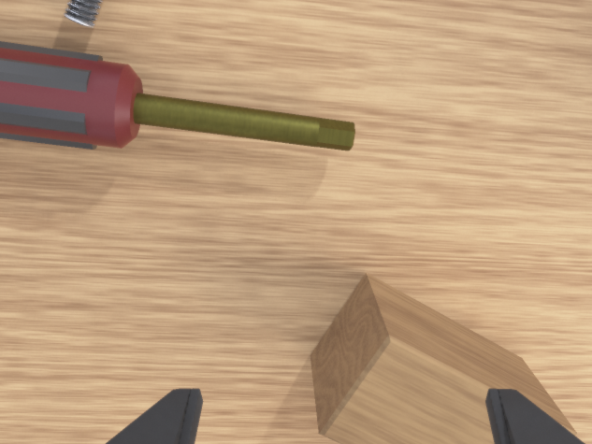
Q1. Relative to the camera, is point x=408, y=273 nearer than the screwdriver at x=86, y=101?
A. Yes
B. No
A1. B

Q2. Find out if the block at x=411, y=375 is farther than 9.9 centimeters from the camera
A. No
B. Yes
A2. B

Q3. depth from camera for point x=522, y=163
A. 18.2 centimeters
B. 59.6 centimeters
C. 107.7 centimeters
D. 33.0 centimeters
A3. A

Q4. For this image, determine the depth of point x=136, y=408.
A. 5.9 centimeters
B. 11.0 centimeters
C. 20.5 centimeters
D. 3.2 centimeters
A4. C

